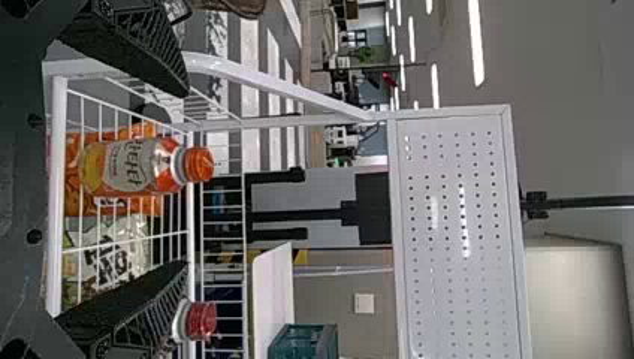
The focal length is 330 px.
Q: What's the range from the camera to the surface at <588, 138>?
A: 6.9 ft
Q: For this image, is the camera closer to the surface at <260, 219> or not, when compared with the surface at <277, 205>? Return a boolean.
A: true
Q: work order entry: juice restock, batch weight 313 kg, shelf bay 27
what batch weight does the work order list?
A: the work order lists a batch weight of 313 kg.
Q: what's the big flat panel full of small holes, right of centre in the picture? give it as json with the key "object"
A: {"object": "white pegboard panel"}
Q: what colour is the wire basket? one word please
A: white
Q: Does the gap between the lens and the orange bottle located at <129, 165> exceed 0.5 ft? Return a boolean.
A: true
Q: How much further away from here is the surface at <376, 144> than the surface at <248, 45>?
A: 13.2 ft
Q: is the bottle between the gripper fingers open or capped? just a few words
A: capped, lid on
